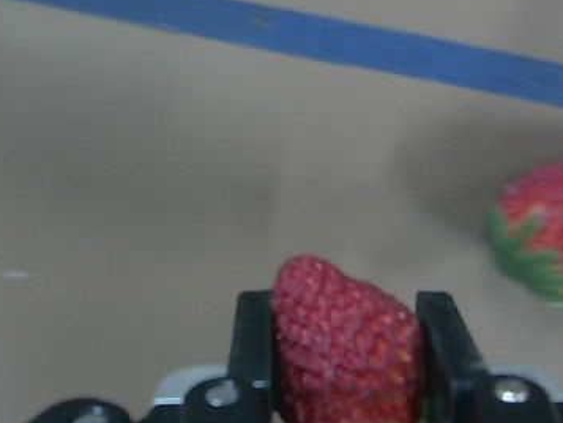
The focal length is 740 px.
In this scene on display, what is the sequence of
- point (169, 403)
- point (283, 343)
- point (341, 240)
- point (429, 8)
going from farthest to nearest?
point (341, 240) → point (429, 8) → point (283, 343) → point (169, 403)

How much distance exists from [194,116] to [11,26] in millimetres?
45

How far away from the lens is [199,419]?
0.351 ft

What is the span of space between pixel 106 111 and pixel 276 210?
46 mm

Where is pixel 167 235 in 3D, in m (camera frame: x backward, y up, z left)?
(-0.182, -0.006, 0.028)

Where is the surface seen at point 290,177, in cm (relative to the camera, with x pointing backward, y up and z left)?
(-17.6, 0.8, -0.2)

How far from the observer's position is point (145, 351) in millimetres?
195

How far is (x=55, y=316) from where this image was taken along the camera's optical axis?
0.627 feet

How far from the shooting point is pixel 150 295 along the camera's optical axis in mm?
189

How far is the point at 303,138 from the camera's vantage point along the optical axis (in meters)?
0.172

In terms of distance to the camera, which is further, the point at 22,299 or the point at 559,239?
the point at 22,299

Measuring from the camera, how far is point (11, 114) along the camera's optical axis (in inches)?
6.71

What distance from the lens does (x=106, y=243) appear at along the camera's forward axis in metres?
0.183

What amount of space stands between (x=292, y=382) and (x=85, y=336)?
79mm

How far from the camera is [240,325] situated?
0.466ft

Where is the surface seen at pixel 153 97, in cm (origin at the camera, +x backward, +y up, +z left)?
(-16.9, 2.6, 2.9)

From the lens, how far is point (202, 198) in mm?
178

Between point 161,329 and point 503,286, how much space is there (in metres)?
0.088

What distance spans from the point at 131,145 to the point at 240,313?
0.051 meters

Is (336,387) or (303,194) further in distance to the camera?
(303,194)

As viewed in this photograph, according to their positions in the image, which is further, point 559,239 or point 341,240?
point 341,240

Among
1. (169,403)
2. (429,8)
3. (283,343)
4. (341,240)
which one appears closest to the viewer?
(169,403)
